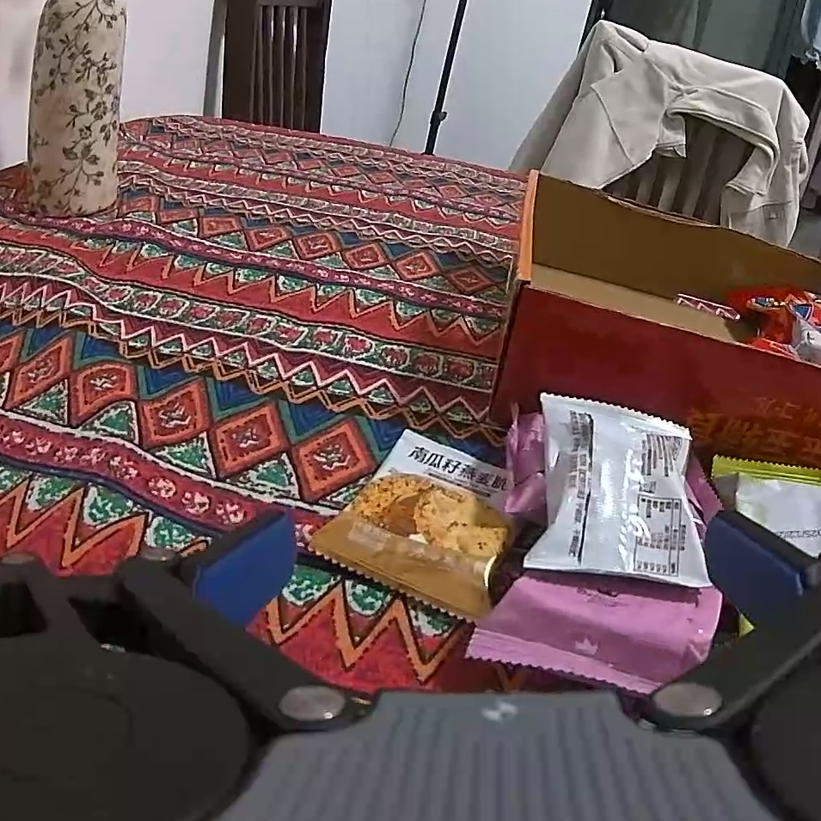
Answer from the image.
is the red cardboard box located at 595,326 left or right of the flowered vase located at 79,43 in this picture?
Right

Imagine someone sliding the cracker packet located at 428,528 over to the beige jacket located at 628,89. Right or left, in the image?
Right

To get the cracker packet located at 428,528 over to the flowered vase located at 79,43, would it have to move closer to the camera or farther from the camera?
Farther

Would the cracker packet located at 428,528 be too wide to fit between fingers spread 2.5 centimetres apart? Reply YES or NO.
YES

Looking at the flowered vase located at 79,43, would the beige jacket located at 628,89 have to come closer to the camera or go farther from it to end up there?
Closer

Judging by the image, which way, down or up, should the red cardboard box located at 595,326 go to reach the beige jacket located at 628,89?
Up

